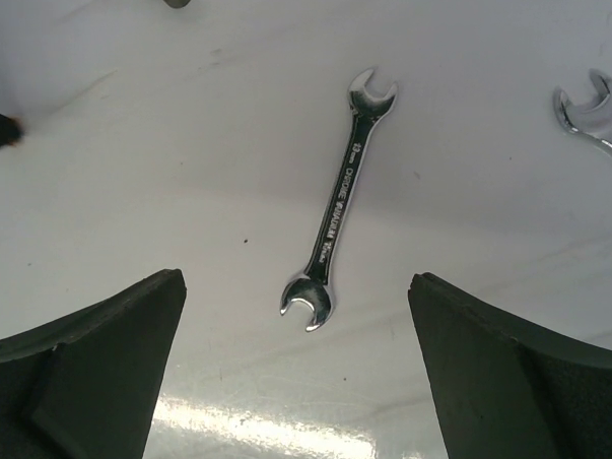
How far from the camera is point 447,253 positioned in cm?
23.5

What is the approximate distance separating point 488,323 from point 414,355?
6.04 inches

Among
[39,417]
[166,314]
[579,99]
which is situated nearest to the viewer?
[39,417]

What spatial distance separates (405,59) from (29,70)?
243mm

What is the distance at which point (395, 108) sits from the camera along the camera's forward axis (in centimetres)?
23.7

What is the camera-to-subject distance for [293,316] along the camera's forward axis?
24.3cm

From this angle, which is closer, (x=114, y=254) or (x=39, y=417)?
(x=39, y=417)

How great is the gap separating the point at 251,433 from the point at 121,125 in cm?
21.1

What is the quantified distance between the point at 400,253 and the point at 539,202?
85 millimetres

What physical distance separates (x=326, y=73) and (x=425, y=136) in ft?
0.232

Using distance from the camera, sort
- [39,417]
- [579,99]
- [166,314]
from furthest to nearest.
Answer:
[579,99], [166,314], [39,417]

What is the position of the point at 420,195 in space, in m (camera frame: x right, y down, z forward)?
(0.068, -0.020, 0.236)

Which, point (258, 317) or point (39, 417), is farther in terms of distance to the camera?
point (258, 317)

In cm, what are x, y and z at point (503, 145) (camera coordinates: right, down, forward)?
(11.5, -4.9, 23.2)

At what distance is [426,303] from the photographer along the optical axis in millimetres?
133

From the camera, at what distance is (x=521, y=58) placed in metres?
0.231

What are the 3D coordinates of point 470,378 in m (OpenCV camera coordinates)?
(0.041, 0.037, 0.099)

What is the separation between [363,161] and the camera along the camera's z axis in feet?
0.784

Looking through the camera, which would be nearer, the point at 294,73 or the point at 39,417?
the point at 39,417

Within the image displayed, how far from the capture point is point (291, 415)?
0.799ft

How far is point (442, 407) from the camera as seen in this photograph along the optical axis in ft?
0.388

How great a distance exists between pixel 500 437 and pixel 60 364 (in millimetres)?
90

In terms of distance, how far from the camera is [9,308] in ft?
0.861
